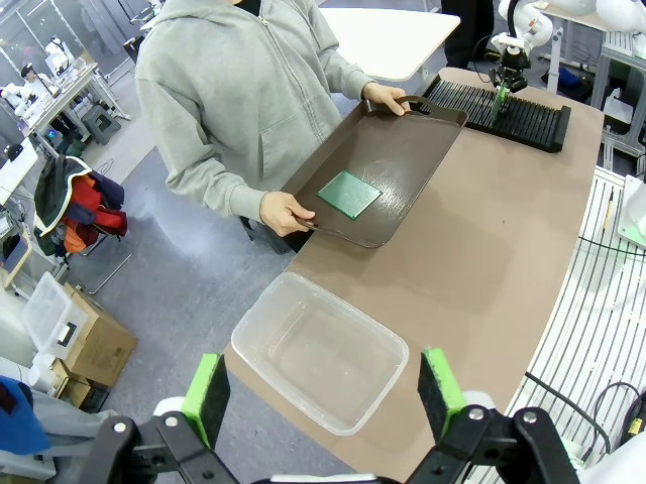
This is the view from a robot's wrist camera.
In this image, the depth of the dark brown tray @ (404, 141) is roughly 30.2 inches.
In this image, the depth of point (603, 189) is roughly 34.4 inches.
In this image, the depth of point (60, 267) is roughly 102.4 inches.
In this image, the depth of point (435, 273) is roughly 30.5 inches.
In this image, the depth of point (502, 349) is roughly 25.3 inches.
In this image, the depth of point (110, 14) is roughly 179.7 inches.
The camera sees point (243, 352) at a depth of 28.0 inches.
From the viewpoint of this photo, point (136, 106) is 154.6 inches away.
